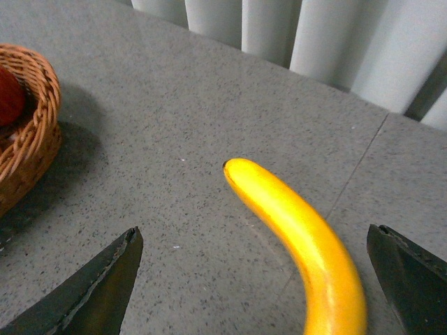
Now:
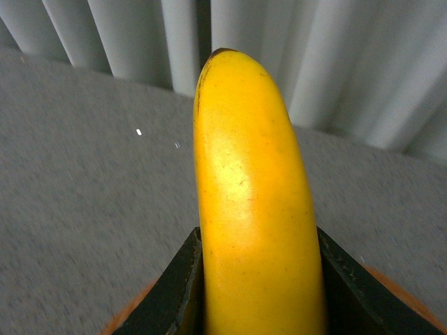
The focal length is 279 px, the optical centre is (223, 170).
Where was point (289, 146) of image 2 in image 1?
moved
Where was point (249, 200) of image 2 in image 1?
moved
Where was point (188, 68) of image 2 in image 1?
[413, 73]
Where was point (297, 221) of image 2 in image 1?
moved
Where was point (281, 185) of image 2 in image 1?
moved
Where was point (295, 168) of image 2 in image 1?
moved
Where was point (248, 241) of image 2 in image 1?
moved
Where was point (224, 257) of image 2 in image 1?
moved
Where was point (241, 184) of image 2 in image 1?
moved
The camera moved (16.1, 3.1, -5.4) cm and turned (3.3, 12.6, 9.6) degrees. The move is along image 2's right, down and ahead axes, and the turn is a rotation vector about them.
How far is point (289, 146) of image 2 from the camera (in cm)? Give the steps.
In image 1: it moved, so can't triangulate
Depth by eye ≈ 8.2 cm
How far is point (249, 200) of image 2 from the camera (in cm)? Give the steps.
In image 1: it moved, so can't triangulate
Depth by eye ≈ 7.3 cm
